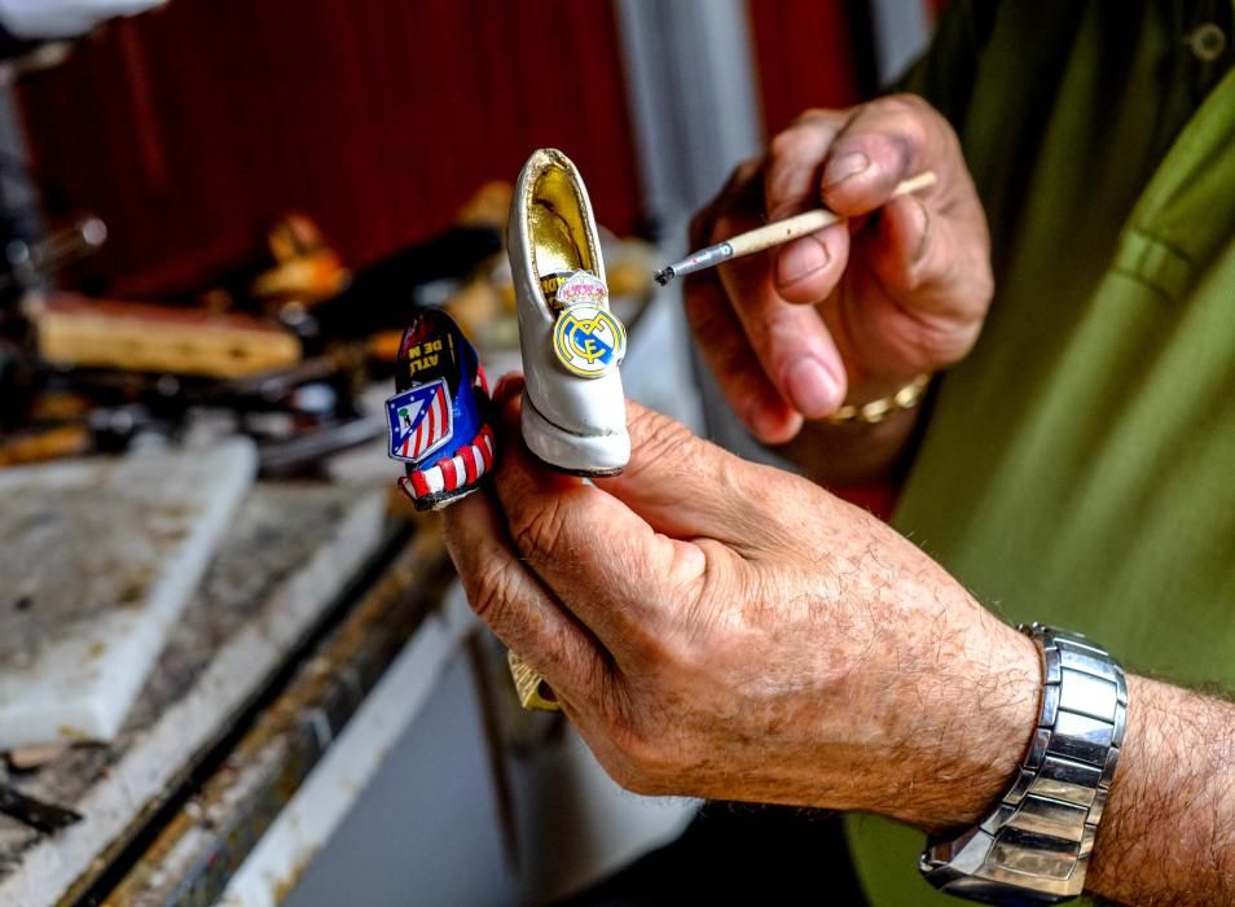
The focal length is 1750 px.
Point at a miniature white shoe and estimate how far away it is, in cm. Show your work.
Location: (565, 324)
Endpoints: (541, 150), (585, 474)
Size in pixels = √((585 - 541)² + (474 - 150)²) = 327 px
Physical size ≈ 7.2 cm
Distance = focal length · physical size / size in pixels = 1750 · 7.2 / 327 = 38.5 cm
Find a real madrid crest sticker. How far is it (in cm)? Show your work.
Location: (587, 328)
Endpoints: (576, 271), (596, 377)
Size in pixels = √((596 - 576)² + (377 - 271)²) = 108 px
Physical size ≈ 2.3 cm
Distance = focal length · physical size / size in pixels = 1750 · 2.3 / 108 = 37.3 cm
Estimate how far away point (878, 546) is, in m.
0.44
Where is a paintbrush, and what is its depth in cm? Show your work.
Location: (776, 235)
Endpoints: (656, 276), (934, 175)
Size in pixels = √((934 - 656)² + (276 - 175)²) = 296 px
Physical size ≈ 8.0 cm
Distance = focal length · physical size / size in pixels = 1750 · 8.0 / 296 = 47.3 cm
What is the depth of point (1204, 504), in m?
0.51
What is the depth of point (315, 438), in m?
0.72
